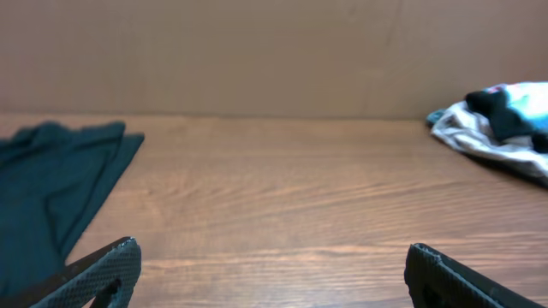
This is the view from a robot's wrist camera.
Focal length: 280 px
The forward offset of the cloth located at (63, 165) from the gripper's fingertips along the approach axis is 29.0 cm.
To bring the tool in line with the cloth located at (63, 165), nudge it left.
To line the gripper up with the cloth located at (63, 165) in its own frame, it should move 31.5 cm to the left and 12.3 cm down.
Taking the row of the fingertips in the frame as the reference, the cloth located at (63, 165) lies above it.
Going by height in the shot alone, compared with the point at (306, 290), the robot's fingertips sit higher.
